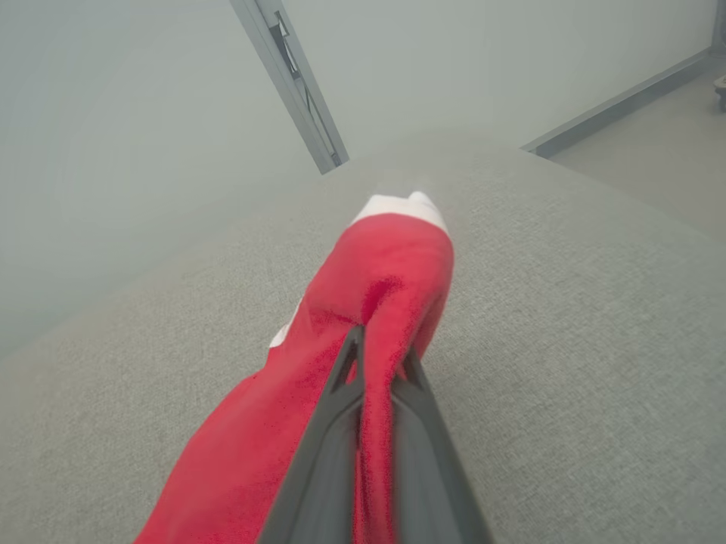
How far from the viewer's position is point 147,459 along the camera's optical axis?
0.211 meters

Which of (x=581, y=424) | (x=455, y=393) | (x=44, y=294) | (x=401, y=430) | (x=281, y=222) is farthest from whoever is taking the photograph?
(x=44, y=294)

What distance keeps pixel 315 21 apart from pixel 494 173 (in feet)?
1.517

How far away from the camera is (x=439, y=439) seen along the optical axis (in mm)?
60

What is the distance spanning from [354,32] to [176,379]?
607mm

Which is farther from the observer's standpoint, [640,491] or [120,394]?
[120,394]

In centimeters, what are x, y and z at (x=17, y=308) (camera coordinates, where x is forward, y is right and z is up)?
(68.7, -63.8, -6.8)

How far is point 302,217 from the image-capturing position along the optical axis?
37.2cm

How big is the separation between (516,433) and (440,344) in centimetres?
6.0

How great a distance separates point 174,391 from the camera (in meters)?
0.244

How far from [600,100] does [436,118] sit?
15.92 inches

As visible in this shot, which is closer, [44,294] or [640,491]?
[640,491]

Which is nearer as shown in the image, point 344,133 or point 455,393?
point 455,393

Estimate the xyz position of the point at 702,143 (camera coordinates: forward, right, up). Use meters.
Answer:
(0.708, 0.655, 0.249)

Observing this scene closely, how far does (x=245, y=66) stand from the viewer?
611 millimetres

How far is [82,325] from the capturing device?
1.213ft

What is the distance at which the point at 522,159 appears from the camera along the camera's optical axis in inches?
12.56

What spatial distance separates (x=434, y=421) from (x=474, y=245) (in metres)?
0.203

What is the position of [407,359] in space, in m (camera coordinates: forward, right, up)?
(0.080, 0.010, -0.019)

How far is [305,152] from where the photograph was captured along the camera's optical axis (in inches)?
27.84

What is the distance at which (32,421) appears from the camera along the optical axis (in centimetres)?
27.5

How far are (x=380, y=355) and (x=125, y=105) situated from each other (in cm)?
68.3

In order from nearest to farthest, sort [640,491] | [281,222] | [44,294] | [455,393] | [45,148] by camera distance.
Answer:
[640,491] < [455,393] < [281,222] < [45,148] < [44,294]
